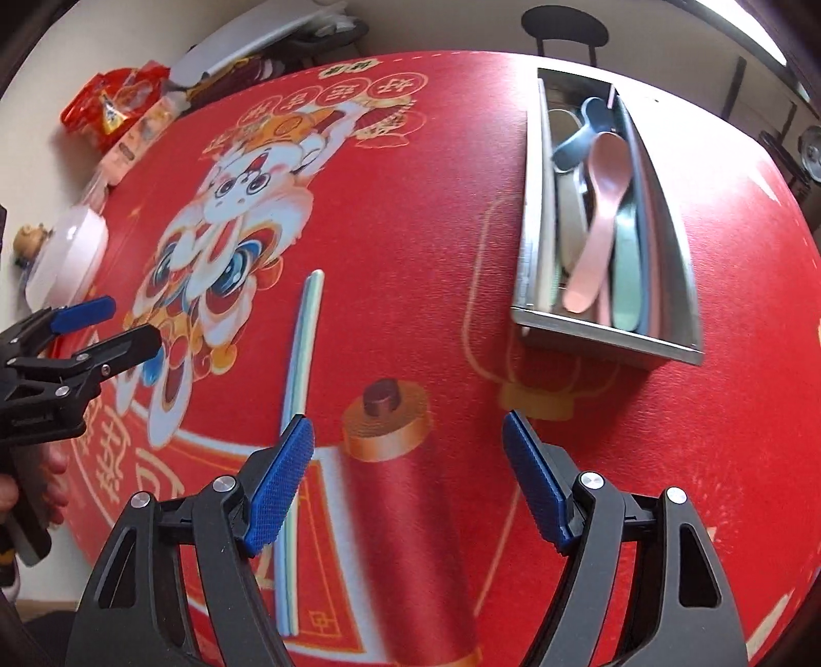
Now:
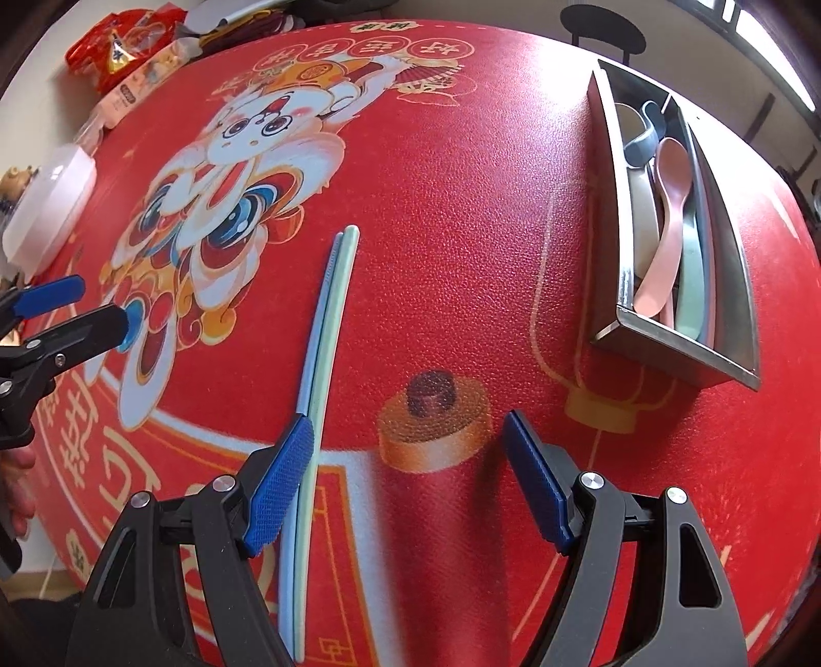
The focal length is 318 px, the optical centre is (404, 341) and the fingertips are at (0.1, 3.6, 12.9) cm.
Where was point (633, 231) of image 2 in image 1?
[557, 233]
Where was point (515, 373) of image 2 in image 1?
[450, 375]
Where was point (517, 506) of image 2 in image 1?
[460, 488]
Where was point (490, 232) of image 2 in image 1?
[429, 259]
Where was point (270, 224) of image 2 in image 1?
[258, 274]
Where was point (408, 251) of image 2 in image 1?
[362, 285]
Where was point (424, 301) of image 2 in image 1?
[374, 324]
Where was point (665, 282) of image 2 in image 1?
[592, 275]
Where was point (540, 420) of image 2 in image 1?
[474, 413]
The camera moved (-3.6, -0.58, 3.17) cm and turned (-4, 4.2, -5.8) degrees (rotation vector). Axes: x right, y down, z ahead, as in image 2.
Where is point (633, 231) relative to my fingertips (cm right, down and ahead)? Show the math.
Same point in image 1: (557, 233)
Lens distortion: too large to triangulate
Estimated depth ≈ 12.5 cm
Right of the camera ≈ 11.8 cm
Down from the camera ≈ -5.7 cm
From the fingertips = (right, down, depth) - fingertips = (11.8, -5.7, 12.5) - (0.1, 3.6, 12.9) = (11.7, -9.3, -0.4) cm
Is that point where the fingertips would close? no
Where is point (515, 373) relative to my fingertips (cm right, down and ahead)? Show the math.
Same point in image 1: (450, 375)
Lens distortion: small
With the camera's turn undone = (450, 375) rotated by (4, -4.2, 5.8) degrees = (424, 356)
Shift in x = 424 - 515 = -91 px
Pixels from centre = 424 - 404 = 20 px
Depth = (focal length * move right - pixels from centre * move ahead) / shift = (318 * (-3.6) - 20 * 3.17) / (-91) = (-1144.8 - 63.4) / (-91) = -1208.2 / (-91) = 13.3 cm
Right of the camera ≈ 4.8 cm
Down from the camera ≈ 1.4 cm
From the fingertips = (right, down, depth) - fingertips = (4.8, 1.4, 13.3) - (0.1, 3.6, 12.9) = (4.7, -2.2, 0.4) cm
Is that point where the fingertips would close? no
